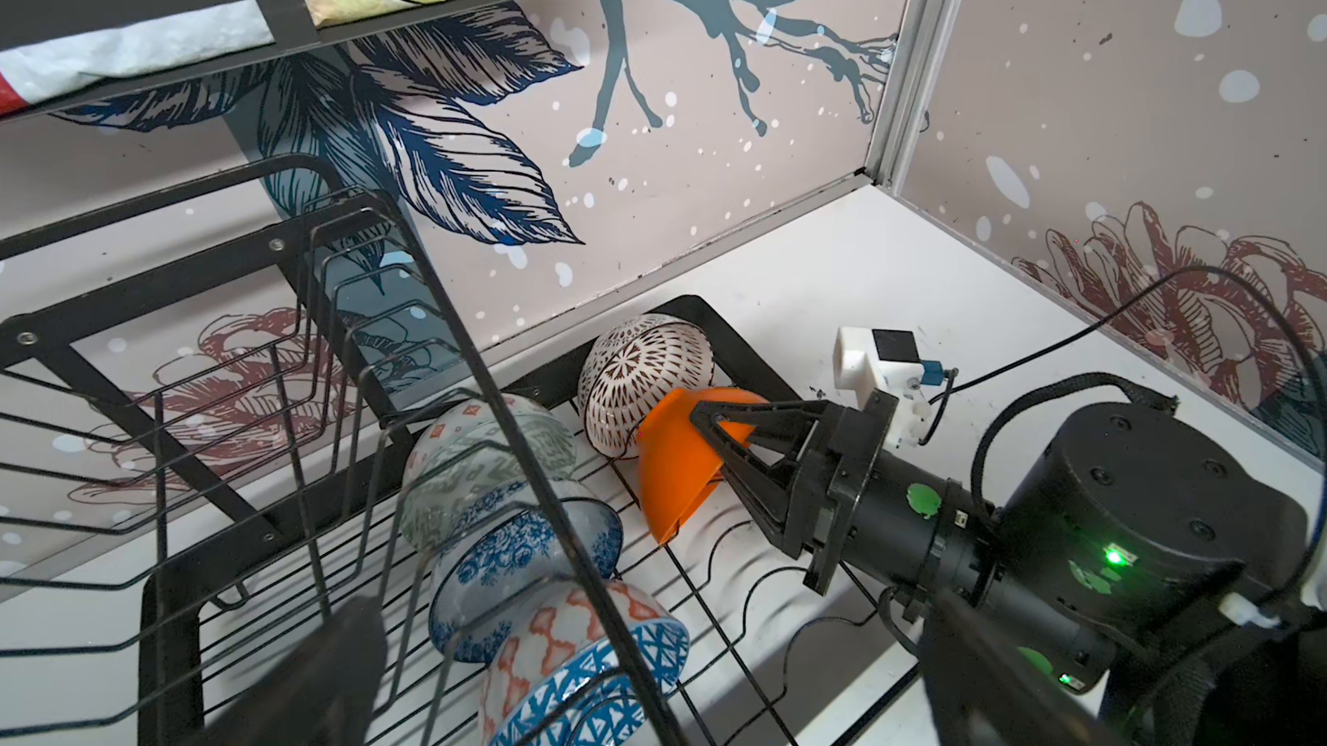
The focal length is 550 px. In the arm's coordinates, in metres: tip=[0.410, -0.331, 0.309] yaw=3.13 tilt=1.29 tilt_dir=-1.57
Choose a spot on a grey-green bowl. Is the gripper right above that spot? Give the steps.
Grey-green bowl: at (484, 481)
Spot straight below the gripper: (648, 699)
Error right in the picture ≈ -0.099 m
Error up in the picture ≈ 0.138 m
Picture right, in the arm's axes = (cos(yaw), sin(yaw)) = (cos(3.13), sin(3.13)) = (-1.000, 0.012)
Picture up, in the arm's axes = (-sin(yaw), cos(yaw)) = (-0.012, -1.000)
Move = error right × picture right + error up × picture up = -0.099 × (-1.000, 0.012) + 0.138 × (-0.012, -1.000) = (0.097, -0.139) m
Target = tip + move = (0.410, -0.331) + (0.097, -0.139) = (0.507, -0.470) m
Length of the move = √(0.097² + (-0.139)²) = 0.169 m
Lined up (within 0.02 m)? 0.169 ≥ 0.02, so no
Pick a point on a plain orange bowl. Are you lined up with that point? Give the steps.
Plain orange bowl: at (670, 481)
Spot straight below the gripper: (648, 699)
Error right in the picture ≈ 0.010 m
Error up in the picture ≈ 0.142 m
Picture right, in the arm's axes = (cos(yaw), sin(yaw)) = (cos(3.13), sin(3.13)) = (-1.000, 0.012)
Picture up, in the arm's axes = (-sin(yaw), cos(yaw)) = (-0.012, -1.000)
Move = error right × picture right + error up × picture up = 0.010 × (-1.000, 0.012) + 0.142 × (-0.012, -1.000) = (-0.012, -0.142) m
Target = tip + move = (0.410, -0.331) + (-0.012, -0.142) = (0.398, -0.473) m
Length of the move = √((-0.012)² + (-0.142)²) = 0.143 m
Lined up (within 0.02 m)? 0.143 ≥ 0.02, so no
